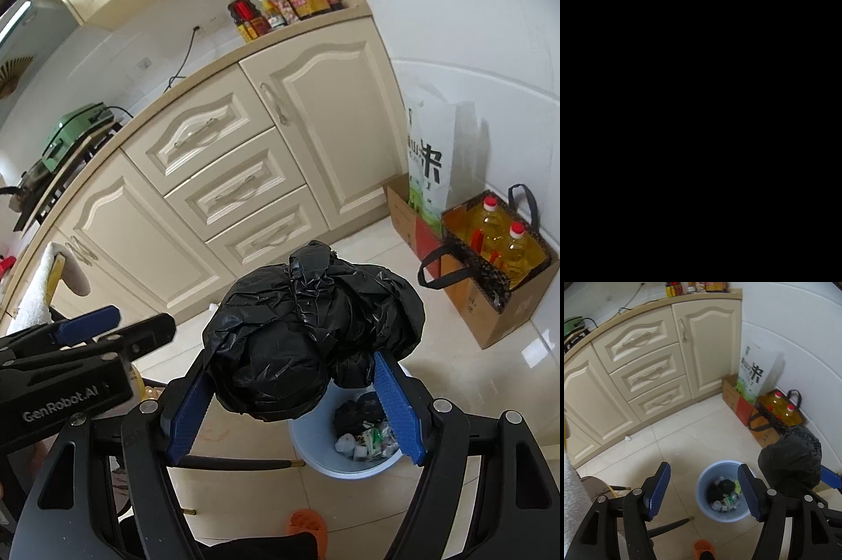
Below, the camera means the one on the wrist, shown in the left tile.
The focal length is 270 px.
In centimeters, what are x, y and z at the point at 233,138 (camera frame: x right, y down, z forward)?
(-13.0, -38.4, 64.1)

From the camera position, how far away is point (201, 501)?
0.601m

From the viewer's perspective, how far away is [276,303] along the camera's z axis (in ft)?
0.368

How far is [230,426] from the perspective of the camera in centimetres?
74.1

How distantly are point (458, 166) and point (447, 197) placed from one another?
0.086 meters

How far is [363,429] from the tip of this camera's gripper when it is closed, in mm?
507

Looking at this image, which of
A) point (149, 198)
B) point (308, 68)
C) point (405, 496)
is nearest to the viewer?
point (405, 496)

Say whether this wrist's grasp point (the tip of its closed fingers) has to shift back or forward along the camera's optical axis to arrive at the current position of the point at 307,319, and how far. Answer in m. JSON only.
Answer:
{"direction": "back", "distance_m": 0.022}

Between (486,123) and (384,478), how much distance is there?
0.832m

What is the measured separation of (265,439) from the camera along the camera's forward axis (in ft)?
2.191

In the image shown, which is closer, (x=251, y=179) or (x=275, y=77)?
(x=275, y=77)

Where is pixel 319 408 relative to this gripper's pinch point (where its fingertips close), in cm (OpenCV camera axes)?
(7.7, 23.8, 39.2)

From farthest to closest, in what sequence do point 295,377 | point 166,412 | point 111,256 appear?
point 111,256
point 295,377
point 166,412

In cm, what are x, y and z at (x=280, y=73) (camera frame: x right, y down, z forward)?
(-0.4, -52.6, 52.7)

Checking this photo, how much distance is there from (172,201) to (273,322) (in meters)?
0.750

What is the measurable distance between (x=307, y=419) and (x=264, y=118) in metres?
0.728

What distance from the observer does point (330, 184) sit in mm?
795

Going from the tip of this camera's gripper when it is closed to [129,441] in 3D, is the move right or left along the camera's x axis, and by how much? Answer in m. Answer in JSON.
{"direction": "left", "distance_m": 0.051}

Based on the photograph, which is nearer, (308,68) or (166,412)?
(166,412)

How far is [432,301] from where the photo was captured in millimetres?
685

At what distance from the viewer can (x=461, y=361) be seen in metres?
0.546

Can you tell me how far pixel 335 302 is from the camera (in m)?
0.109

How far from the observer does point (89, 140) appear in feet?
2.018

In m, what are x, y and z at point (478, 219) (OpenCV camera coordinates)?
(0.469, -0.147, 0.488)

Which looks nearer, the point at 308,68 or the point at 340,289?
the point at 340,289

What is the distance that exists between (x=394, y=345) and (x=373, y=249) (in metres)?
0.847

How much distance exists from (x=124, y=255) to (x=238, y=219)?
43.8 cm
